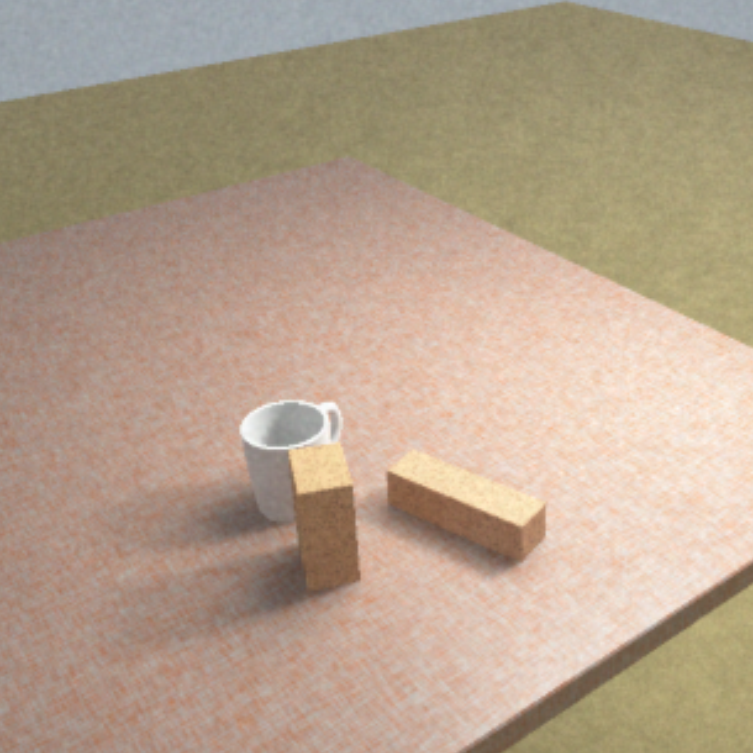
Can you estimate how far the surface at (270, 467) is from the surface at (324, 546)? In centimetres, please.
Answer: 10.0
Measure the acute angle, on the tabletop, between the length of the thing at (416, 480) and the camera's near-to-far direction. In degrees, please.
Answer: 49
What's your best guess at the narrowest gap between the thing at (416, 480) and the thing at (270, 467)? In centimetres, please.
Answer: 5.2
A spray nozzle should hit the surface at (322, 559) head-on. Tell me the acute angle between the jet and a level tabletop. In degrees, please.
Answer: 0
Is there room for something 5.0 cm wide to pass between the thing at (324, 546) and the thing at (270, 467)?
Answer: no
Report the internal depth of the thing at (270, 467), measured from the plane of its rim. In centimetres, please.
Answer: 8.1
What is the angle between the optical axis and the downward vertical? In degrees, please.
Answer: 59
